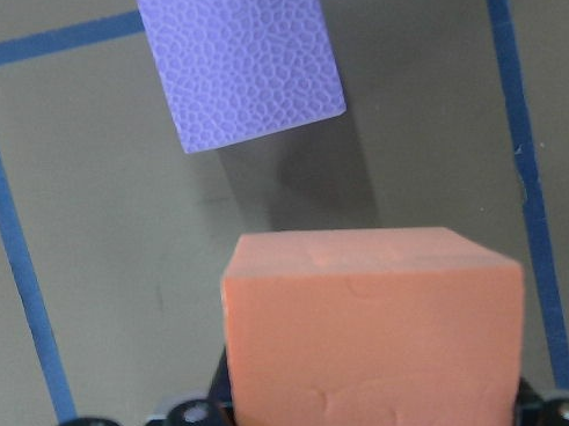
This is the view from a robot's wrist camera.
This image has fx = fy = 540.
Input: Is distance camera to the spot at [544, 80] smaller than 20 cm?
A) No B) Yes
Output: A) No
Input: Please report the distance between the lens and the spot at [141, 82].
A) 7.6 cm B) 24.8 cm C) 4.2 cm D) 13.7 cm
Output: B) 24.8 cm
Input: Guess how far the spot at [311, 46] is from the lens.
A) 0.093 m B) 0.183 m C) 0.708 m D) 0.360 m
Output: B) 0.183 m
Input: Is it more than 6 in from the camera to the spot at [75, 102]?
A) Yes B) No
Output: A) Yes
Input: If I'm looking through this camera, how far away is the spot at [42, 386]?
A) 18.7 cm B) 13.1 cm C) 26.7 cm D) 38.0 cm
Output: C) 26.7 cm
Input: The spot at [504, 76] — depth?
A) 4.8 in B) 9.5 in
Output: B) 9.5 in
